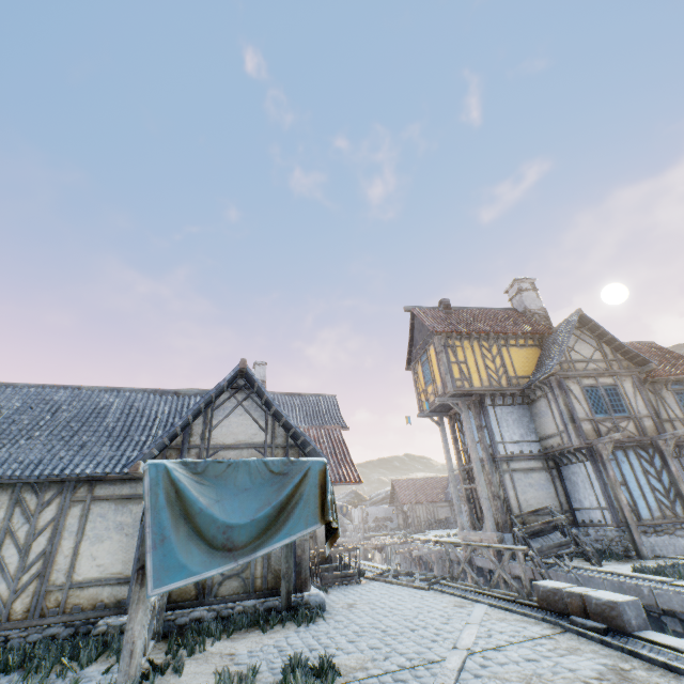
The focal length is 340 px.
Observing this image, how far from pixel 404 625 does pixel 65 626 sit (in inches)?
283

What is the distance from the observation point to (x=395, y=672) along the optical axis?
493cm

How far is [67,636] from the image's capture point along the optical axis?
722cm

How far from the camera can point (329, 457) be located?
16047 millimetres

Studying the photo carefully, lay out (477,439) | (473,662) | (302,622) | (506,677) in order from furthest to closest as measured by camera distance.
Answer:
(477,439)
(302,622)
(473,662)
(506,677)

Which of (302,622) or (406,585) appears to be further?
(406,585)

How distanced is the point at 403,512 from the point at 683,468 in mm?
32593

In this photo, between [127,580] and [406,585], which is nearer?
[127,580]

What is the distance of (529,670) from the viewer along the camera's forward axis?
15.4ft

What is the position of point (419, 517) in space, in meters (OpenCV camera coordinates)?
(9.27, 21.04, 40.94)

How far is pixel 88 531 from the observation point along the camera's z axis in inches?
323

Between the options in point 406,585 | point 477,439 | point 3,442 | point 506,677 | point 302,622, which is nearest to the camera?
point 506,677

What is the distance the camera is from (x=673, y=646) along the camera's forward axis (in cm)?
473

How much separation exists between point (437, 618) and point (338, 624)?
2.11 m

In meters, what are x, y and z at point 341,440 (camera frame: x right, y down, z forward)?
(-0.03, 5.04, 17.44)

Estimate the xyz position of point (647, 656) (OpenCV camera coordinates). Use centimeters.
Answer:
(417, 430, 468)

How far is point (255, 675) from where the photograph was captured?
472cm

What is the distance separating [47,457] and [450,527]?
4070cm

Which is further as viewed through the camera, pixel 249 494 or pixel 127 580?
pixel 127 580

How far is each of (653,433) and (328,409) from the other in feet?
54.6

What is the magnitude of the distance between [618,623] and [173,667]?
23.6ft

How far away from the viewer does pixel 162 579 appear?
510 centimetres

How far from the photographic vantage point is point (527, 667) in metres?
4.79
